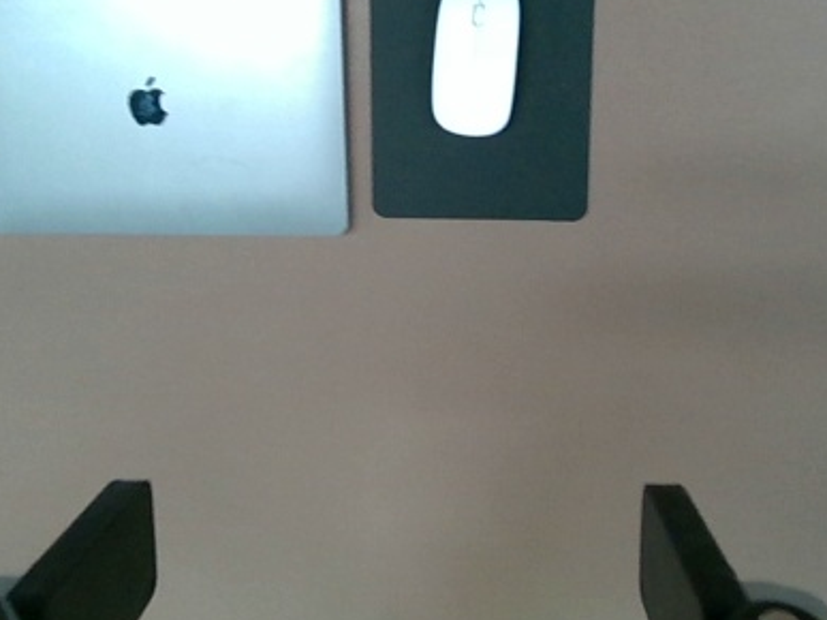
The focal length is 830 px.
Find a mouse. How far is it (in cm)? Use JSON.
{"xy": [477, 7], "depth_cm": 58.9}
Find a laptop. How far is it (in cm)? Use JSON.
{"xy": [150, 93], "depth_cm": 62.2}
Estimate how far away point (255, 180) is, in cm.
63.1
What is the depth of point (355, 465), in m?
0.678
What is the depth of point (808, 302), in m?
0.628
